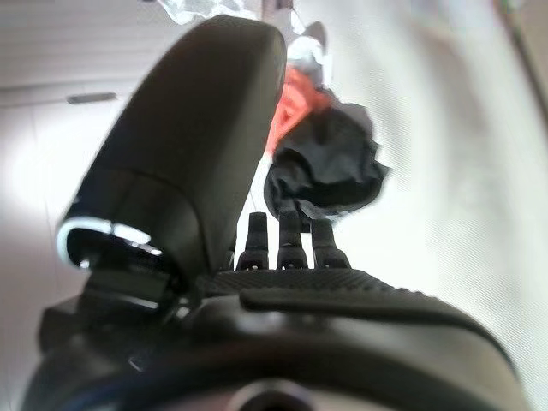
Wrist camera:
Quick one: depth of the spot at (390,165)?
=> The spot at (390,165) is at a depth of 42.5 cm.
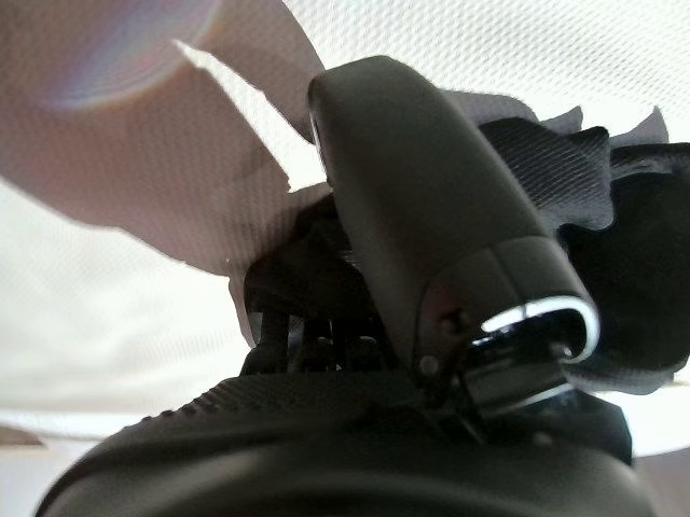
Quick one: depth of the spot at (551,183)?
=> The spot at (551,183) is at a depth of 12.7 cm.
